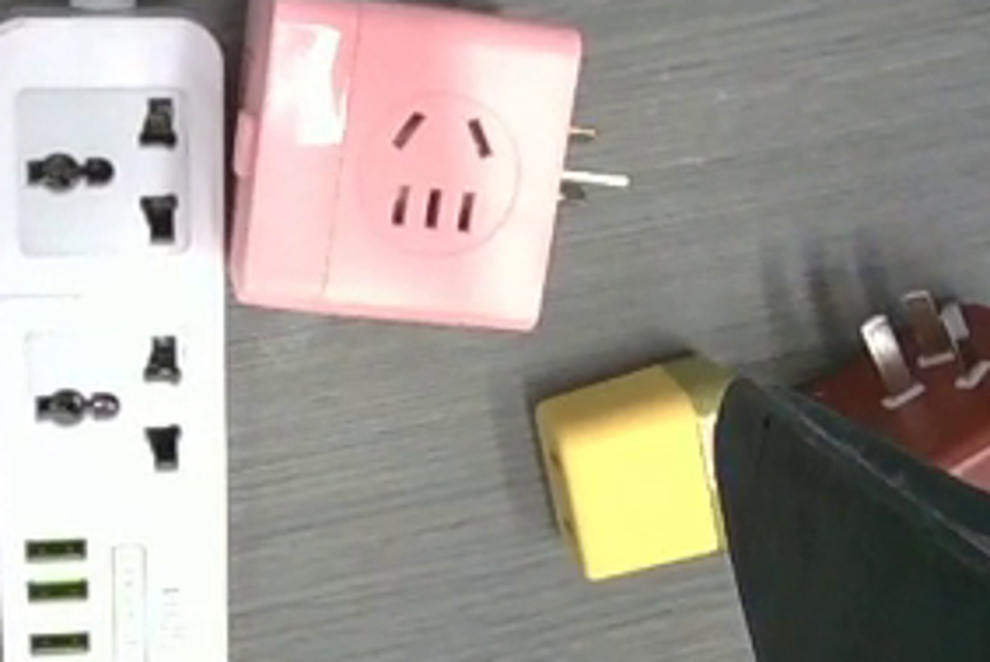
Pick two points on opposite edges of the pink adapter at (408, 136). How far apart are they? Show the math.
Physical span ≈ 6.0 cm
Endpoints: (391, 321), (422, 3)
Span in pixels = √((422 − 391)² + (321 − 3)²) = 320 px
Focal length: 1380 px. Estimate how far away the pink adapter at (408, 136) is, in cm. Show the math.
Depth = focal length × physical span ÷ span in pixels = 1380 × 6.0 ÷ 320 = 25.9 cm
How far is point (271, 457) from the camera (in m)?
0.327
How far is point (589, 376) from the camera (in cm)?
33.5
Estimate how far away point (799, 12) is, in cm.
32.4
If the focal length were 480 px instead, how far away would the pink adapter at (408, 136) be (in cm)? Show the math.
Depth = focal length × physical span ÷ span in pixels = 480 × 6.0 ÷ 320 = 9.0 cm
